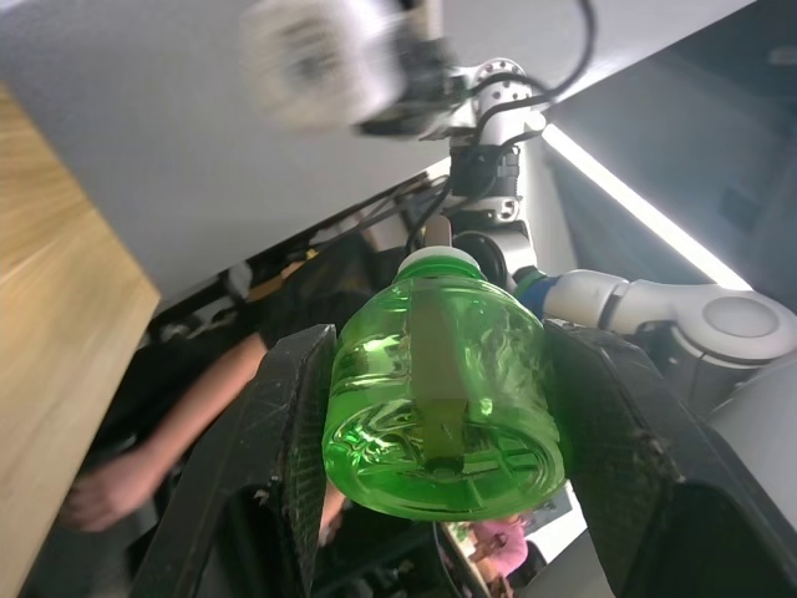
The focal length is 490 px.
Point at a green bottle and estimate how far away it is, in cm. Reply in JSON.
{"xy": [441, 430], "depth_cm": 8.1}
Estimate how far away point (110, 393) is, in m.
0.333
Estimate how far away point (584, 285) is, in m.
0.341
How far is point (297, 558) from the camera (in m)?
0.065
